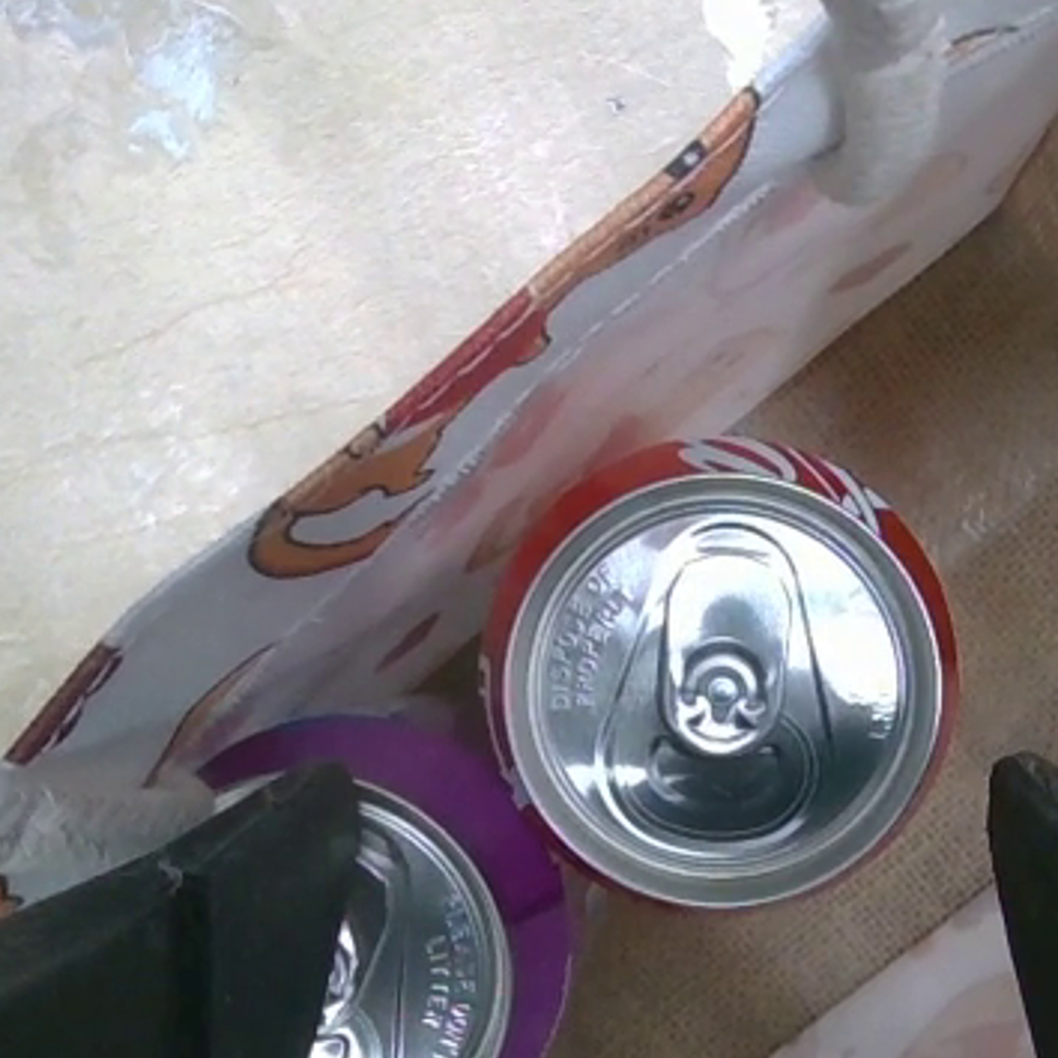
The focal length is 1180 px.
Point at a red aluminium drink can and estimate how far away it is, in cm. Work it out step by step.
Location: (724, 679)
Endpoints: (720, 437), (720, 907)
Size in the image = 907 − 437 = 470 px
Actual size ≈ 5.9 cm
Depth = focal length × actual size ÷ size in the image = 1180 × 5.9 ÷ 470 = 14.8 cm
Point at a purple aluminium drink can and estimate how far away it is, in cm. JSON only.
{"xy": [443, 996], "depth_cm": 15.1}
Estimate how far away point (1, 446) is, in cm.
26.6
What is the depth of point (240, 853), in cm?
11.0
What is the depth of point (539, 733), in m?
0.15
